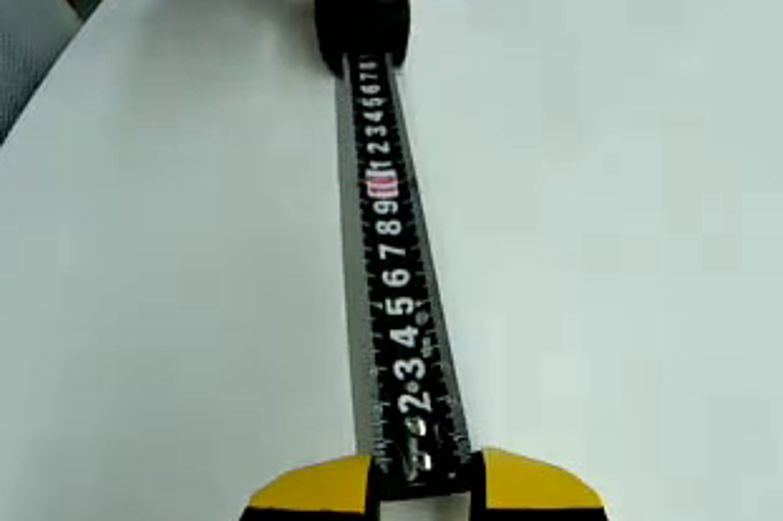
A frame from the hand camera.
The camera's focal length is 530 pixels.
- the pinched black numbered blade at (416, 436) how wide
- About 2.7cm across.
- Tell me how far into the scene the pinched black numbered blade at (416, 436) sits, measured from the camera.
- Somewhere near 11.9cm.
